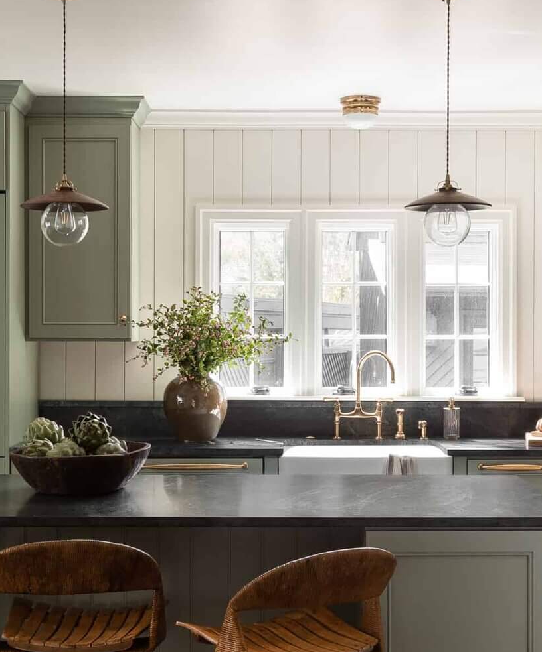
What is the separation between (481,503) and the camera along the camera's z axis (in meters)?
3.12

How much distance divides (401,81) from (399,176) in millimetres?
838

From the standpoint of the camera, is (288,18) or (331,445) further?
(331,445)

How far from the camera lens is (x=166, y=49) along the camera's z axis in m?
4.25

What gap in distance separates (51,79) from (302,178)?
58.6 inches

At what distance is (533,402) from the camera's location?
545 centimetres

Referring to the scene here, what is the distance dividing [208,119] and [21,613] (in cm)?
328

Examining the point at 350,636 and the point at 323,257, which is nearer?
the point at 350,636

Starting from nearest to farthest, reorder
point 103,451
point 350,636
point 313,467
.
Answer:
point 350,636, point 103,451, point 313,467

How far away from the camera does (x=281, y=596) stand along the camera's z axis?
2.53 m

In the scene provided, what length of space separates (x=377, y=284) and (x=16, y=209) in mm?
1973

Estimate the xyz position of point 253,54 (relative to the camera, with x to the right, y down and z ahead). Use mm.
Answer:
(-75, -1145, 4296)

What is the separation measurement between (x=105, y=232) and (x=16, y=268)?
49 cm

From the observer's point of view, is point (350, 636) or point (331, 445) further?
point (331, 445)

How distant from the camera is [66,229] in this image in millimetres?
3709

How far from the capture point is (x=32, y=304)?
5.07 meters

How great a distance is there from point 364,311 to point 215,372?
89 centimetres

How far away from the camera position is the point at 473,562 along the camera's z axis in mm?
2956

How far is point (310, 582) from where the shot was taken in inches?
101

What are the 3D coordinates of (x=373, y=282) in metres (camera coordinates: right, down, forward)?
(0.56, -0.24, 5.59)

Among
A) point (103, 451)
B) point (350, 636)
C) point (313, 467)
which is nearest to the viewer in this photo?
point (350, 636)

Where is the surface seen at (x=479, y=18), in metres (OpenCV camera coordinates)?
(0.77, -1.14, 3.79)

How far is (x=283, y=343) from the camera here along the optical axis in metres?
5.58
